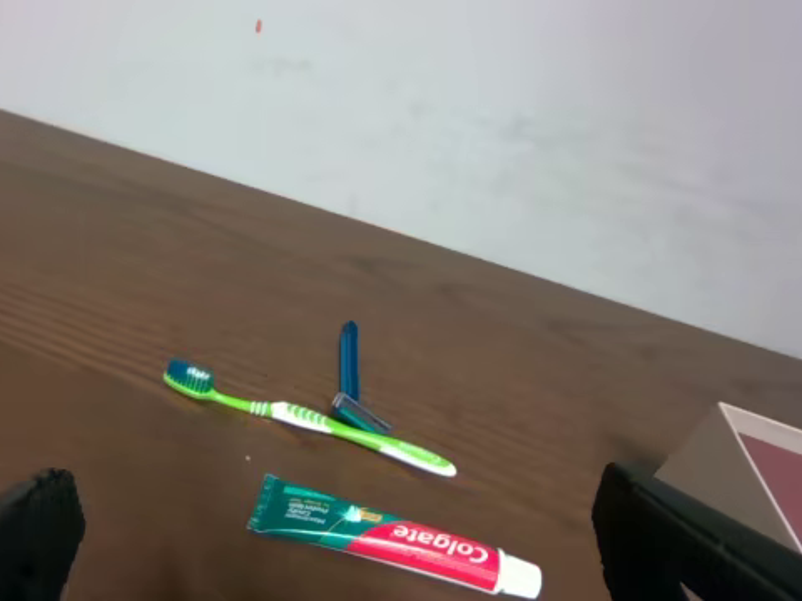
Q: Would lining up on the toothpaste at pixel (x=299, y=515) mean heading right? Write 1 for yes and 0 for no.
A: 0
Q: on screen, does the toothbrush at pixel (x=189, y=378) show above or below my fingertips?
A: The toothbrush at pixel (x=189, y=378) appears above the fingertips in the photo.
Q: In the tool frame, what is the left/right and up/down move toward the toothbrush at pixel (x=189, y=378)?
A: Move 8.1 centimetres to the left and 11.4 centimetres down.
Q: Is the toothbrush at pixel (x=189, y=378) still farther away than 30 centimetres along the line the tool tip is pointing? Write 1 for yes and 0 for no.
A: 0
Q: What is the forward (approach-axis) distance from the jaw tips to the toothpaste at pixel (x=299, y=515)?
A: Roughly 12.4 centimetres ahead of the tips.
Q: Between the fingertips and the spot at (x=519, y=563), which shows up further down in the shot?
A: The spot at (x=519, y=563) is further down in the shot.
